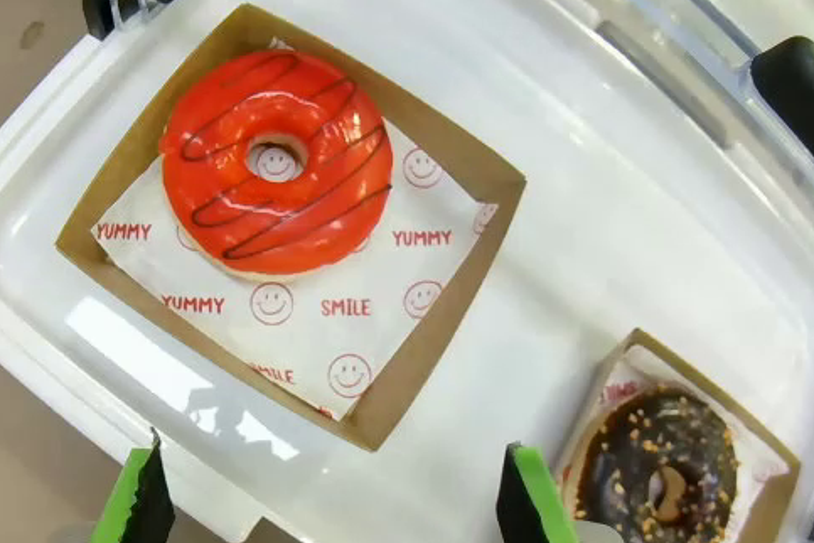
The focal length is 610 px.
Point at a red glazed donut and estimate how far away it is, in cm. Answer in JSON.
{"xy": [258, 226], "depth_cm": 22.0}
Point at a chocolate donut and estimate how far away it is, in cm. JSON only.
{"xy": [654, 479], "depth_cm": 23.4}
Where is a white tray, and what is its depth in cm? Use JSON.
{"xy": [651, 228], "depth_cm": 27.9}
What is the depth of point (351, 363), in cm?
24.6
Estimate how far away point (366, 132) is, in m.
0.229
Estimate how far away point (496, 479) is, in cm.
24.7
